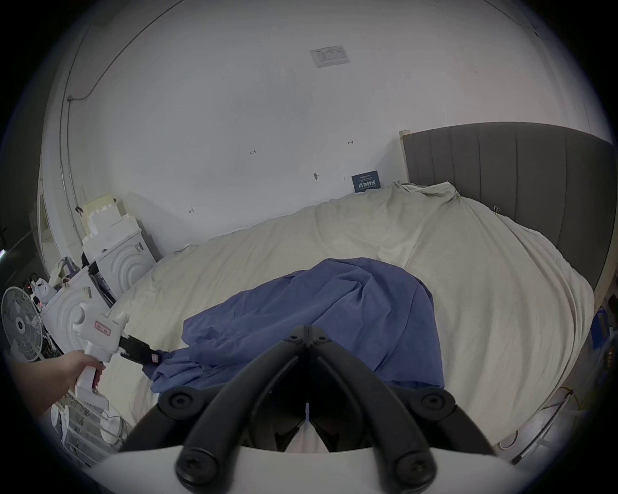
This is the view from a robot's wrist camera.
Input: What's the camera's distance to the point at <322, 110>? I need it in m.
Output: 0.919
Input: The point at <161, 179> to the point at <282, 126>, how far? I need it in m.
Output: 1.064
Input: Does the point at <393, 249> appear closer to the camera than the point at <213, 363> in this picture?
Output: no
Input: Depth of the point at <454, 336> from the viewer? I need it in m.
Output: 0.198
